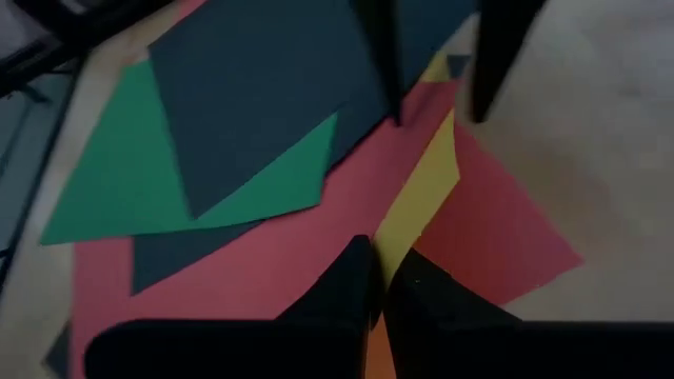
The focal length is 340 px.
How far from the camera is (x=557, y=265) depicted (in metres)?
0.158

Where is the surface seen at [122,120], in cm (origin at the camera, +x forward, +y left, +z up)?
(36.9, 23.6, 7.7)

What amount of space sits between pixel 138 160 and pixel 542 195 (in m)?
0.333

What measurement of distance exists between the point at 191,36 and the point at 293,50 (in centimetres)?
16.5

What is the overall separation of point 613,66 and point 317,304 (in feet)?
0.748

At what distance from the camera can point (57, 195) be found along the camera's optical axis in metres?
0.350

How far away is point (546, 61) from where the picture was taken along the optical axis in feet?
0.693

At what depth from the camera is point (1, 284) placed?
0.312 m

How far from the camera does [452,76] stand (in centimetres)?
23.2

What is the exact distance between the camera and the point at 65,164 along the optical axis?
1.219 feet

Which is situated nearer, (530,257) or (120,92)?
(530,257)

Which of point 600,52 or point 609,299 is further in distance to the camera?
point 600,52

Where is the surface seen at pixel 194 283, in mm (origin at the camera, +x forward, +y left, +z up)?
(233, 99, -64)

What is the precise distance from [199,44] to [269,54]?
0.113 meters

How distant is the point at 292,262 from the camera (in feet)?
0.697

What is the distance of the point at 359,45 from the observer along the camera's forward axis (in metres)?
0.281

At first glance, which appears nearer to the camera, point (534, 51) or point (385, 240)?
point (385, 240)

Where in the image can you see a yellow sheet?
(418, 205)
